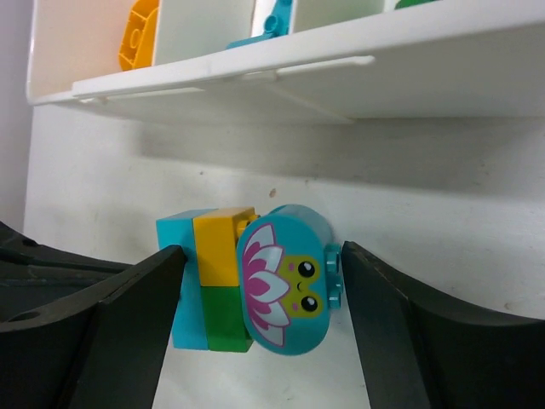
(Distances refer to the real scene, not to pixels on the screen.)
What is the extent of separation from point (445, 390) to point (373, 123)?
0.12 meters

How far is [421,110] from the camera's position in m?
0.12

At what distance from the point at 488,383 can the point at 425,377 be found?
0.67 inches

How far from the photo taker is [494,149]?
128 mm

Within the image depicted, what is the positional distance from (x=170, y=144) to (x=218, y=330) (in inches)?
6.79

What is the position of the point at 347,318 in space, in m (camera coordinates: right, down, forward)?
(0.036, 0.055, 0.166)

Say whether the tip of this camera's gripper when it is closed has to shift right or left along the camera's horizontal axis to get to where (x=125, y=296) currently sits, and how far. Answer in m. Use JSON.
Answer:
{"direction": "left", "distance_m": 0.036}

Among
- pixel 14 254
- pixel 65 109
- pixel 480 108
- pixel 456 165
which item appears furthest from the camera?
pixel 65 109

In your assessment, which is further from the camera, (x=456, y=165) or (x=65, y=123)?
(x=65, y=123)

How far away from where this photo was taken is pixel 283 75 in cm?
9.0

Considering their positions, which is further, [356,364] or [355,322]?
[356,364]

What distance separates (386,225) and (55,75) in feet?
0.77

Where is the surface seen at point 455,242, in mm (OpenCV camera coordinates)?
(74, 14, 136)

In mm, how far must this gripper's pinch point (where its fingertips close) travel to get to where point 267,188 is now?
62

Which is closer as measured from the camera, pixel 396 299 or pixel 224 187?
pixel 396 299

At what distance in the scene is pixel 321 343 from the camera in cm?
17.4

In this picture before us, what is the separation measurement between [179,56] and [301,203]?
0.328 ft

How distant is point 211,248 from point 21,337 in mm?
91

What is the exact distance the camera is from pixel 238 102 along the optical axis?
13.7 centimetres

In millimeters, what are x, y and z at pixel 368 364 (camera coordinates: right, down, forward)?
(31, 52, 111)

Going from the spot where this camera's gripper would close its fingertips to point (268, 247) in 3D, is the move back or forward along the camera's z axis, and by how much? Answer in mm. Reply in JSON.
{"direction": "back", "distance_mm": 22}

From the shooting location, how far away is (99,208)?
35.8 centimetres

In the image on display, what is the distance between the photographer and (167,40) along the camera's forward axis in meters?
0.17

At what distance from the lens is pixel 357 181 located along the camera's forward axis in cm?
16.5

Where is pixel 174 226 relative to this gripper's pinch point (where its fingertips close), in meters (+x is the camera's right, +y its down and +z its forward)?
(-0.039, -0.011, 0.001)

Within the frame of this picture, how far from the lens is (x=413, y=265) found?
0.15 meters

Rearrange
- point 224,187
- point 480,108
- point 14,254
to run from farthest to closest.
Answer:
point 224,187 > point 14,254 > point 480,108
